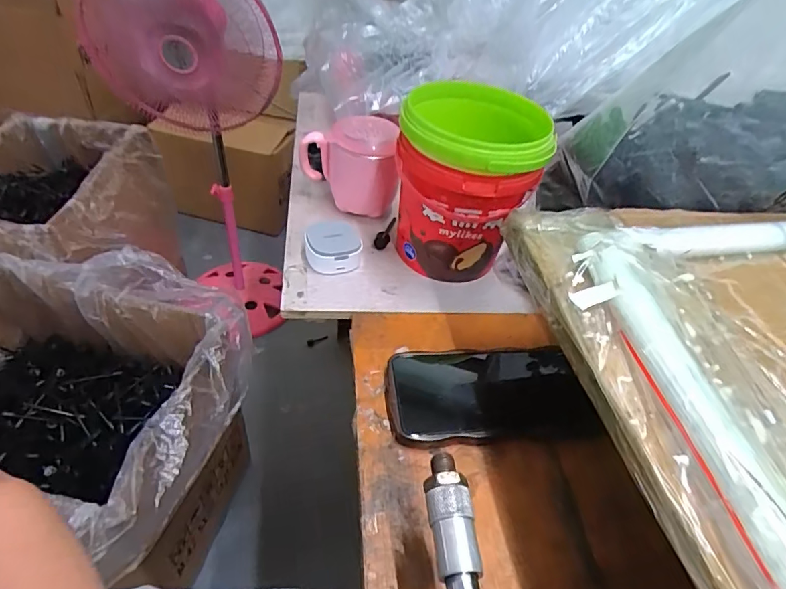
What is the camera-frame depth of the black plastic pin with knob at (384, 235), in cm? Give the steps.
Edges: (396, 217), (376, 249)
True size across the view ~ 4.2 cm
Apparent size = sqrt((396 - 376)**2 + (249 - 217)**2) = 38 px
Focal length ~ 480 px
Distance from the camera = focal length * true size / apparent size = 480 * 4.2 / 38 = 53.1 cm
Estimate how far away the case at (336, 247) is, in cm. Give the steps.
Edges: (304, 247), (362, 247)
True size across the view ~ 5.9 cm
Apparent size = 362 - 304 = 58 px
Distance from the camera = focal length * true size / apparent size = 480 * 5.9 / 58 = 48.8 cm
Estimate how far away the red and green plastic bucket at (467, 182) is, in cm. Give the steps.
Edges: (473, 81), (473, 281)
True size across the view ~ 19.4 cm
Apparent size = 281 - 81 = 200 px
Distance from the camera = focal length * true size / apparent size = 480 * 19.4 / 200 = 46.6 cm
